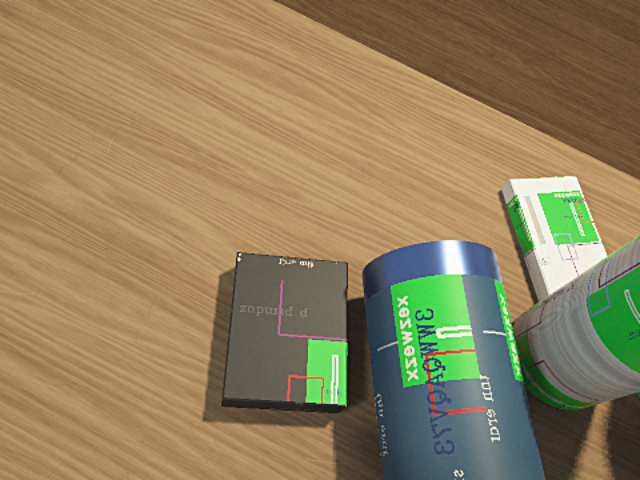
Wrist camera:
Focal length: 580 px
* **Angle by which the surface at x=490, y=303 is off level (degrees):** 24
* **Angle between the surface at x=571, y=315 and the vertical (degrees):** 0
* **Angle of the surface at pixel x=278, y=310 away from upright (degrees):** 90
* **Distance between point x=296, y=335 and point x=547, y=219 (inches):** 6.1
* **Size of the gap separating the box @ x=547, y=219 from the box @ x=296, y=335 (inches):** 4.0
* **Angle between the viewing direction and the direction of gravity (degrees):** 27
